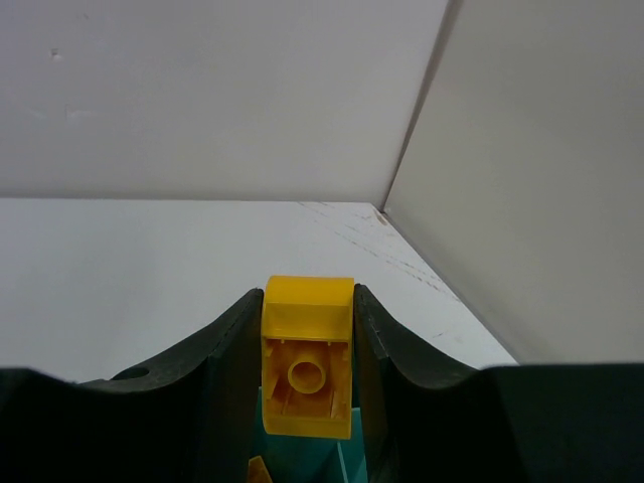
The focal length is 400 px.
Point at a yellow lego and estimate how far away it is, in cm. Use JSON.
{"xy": [307, 311], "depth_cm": 13.5}
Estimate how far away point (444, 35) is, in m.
0.540
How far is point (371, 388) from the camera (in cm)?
8.5
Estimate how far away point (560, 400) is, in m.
0.032
